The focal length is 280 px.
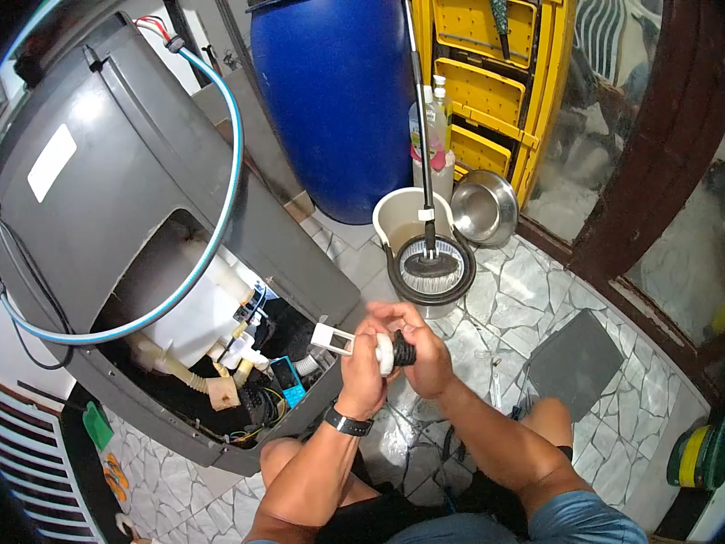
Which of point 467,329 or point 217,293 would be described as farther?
point 467,329

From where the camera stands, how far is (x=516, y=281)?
930 millimetres

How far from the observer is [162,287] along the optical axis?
0.406 metres

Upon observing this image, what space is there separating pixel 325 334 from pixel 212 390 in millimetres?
340

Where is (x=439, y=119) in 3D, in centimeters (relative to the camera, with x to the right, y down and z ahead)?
(23.0, -46.5, 73.5)

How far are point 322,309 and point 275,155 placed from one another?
0.774 metres

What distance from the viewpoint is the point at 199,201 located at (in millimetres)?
341

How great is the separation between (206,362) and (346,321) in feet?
1.206

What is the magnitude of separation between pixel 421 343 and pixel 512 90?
0.742 meters

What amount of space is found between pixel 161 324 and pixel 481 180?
1.046 meters

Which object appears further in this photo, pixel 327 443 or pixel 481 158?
pixel 481 158

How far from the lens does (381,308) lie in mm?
368

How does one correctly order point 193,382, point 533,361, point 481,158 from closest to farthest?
point 193,382, point 533,361, point 481,158

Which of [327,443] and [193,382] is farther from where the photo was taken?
[193,382]

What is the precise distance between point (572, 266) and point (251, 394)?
122.5 centimetres

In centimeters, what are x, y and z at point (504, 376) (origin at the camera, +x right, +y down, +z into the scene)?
(45.4, 34.3, 77.5)

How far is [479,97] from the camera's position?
0.695 m

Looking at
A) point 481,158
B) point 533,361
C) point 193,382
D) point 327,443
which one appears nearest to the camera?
point 327,443

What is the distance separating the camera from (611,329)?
0.743 metres

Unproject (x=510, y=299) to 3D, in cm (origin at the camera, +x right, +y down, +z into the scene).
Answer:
(52.9, 10.1, 90.0)

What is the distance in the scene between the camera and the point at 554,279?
0.903 m

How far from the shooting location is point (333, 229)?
120.0cm

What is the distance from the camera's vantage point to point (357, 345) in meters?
0.327
